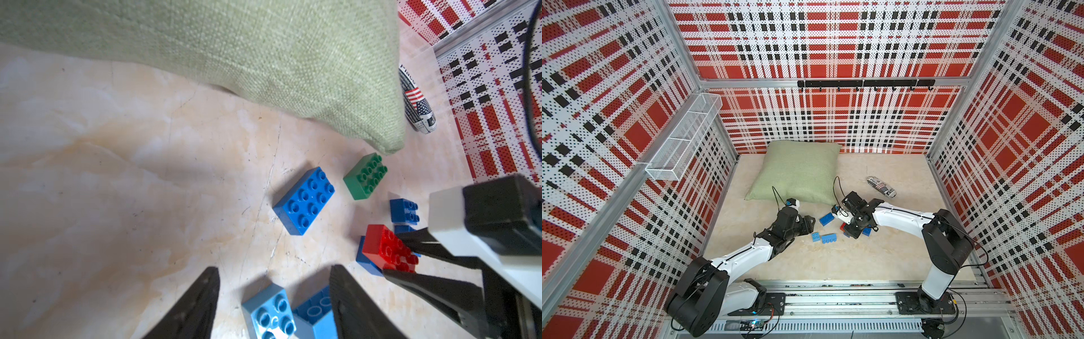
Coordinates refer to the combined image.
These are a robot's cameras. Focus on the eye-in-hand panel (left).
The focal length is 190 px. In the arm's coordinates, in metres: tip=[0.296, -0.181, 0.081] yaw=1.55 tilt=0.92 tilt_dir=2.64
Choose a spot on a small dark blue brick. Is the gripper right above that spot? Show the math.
Small dark blue brick: pixel (404, 209)
Where the gripper would land: (227, 260)
Error right in the image ≈ 0.245 m
Error up in the image ≈ 0.048 m
Image right, in the arm's axes = (cos(yaw), sin(yaw)) = (cos(1.55), sin(1.55)) = (0.021, 1.000)
Image up, in the arm's axes = (-sin(yaw), cos(yaw)) = (-1.000, 0.021)
Move = error right × image right + error up × image up = 0.245 × (0.021, 1.000) + 0.048 × (-1.000, 0.021) = (-0.043, 0.246) m
New position = tip + move = (0.296, -0.181) + (-0.043, 0.246) = (0.253, 0.065) m
Length of the move = √((-0.043)² + 0.246²) = 0.250 m
Lined up (within 0.02 m)? 0.250 ≥ 0.02, so no
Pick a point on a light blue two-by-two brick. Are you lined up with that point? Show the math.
Light blue two-by-two brick: pixel (270, 310)
Where the gripper would land: (227, 260)
Error right in the image ≈ 0.029 m
Error up in the image ≈ -0.032 m
Image right, in the arm's axes = (cos(yaw), sin(yaw)) = (cos(1.55), sin(1.55)) = (0.021, 1.000)
Image up, in the arm's axes = (-sin(yaw), cos(yaw)) = (-1.000, 0.021)
Move = error right × image right + error up × image up = 0.029 × (0.021, 1.000) + (-0.032) × (-1.000, 0.021) = (0.033, 0.028) m
New position = tip + move = (0.296, -0.181) + (0.033, 0.028) = (0.329, -0.153) m
Length of the move = √(0.033² + 0.028²) = 0.043 m
Lined up (within 0.02 m)? 0.043 ≥ 0.02, so no
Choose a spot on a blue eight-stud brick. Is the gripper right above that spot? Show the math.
Blue eight-stud brick: pixel (305, 200)
Where the gripper would land: (227, 260)
Error right in the image ≈ 0.063 m
Error up in the image ≈ 0.046 m
Image right, in the arm's axes = (cos(yaw), sin(yaw)) = (cos(1.55), sin(1.55)) = (0.021, 1.000)
Image up, in the arm's axes = (-sin(yaw), cos(yaw)) = (-1.000, 0.021)
Move = error right × image right + error up × image up = 0.063 × (0.021, 1.000) + 0.046 × (-1.000, 0.021) = (-0.045, 0.064) m
New position = tip + move = (0.296, -0.181) + (-0.045, 0.064) = (0.251, -0.117) m
Length of the move = √((-0.045)² + 0.064²) = 0.078 m
Lined up (within 0.02 m)? 0.078 ≥ 0.02, so no
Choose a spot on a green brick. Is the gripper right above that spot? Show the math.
Green brick: pixel (365, 175)
Where the gripper would land: (227, 260)
Error right in the image ≈ 0.159 m
Error up in the image ≈ 0.082 m
Image right, in the arm's axes = (cos(yaw), sin(yaw)) = (cos(1.55), sin(1.55)) = (0.021, 1.000)
Image up, in the arm's axes = (-sin(yaw), cos(yaw)) = (-1.000, 0.021)
Move = error right × image right + error up × image up = 0.159 × (0.021, 1.000) + 0.082 × (-1.000, 0.021) = (-0.079, 0.161) m
New position = tip + move = (0.296, -0.181) + (-0.079, 0.161) = (0.217, -0.020) m
Length of the move = √((-0.079)² + 0.161²) = 0.179 m
Lined up (within 0.02 m)? 0.179 ≥ 0.02, so no
